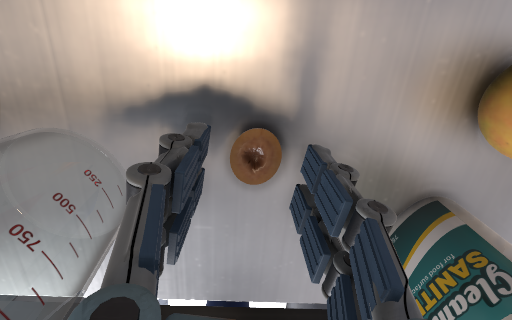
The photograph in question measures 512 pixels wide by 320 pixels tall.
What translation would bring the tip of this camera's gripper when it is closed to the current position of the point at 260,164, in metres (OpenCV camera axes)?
(0.005, -0.011, 0.042)

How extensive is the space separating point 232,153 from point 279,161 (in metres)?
0.03

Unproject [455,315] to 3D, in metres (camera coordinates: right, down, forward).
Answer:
(0.117, 0.091, 0.154)

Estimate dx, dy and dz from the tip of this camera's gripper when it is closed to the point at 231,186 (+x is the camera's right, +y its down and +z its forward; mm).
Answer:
(-19, 8, 66)

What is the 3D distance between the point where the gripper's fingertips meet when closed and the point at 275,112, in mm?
66

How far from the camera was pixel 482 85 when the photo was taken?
18.6 centimetres

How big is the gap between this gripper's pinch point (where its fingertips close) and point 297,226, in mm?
36

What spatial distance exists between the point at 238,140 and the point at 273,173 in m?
0.04

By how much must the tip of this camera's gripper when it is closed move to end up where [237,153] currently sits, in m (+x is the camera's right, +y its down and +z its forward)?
(-0.012, -0.018, 0.037)

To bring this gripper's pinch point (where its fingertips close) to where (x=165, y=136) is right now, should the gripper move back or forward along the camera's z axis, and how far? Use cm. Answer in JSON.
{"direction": "back", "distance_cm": 2.7}

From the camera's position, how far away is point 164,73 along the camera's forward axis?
178mm

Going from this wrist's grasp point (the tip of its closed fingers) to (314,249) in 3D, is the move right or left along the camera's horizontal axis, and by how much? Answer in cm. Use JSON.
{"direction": "right", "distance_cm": 2.9}

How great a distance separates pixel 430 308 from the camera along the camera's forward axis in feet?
0.56

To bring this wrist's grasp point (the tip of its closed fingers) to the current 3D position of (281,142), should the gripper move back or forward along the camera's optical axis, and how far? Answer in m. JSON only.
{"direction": "forward", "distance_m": 0.051}

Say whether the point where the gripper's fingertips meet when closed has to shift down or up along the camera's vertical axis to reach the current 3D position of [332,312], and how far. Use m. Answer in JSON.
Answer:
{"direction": "down", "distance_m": 0.046}

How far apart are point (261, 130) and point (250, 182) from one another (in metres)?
0.04

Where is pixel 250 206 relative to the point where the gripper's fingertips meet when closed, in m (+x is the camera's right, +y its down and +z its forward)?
(-0.003, 0.026, 0.074)

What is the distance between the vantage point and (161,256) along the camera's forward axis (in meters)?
0.10

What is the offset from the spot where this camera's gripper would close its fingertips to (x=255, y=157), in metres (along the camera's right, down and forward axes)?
(0.001, -0.016, 0.042)

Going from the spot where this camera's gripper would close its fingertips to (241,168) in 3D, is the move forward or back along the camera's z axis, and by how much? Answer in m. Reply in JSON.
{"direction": "forward", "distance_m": 0.042}
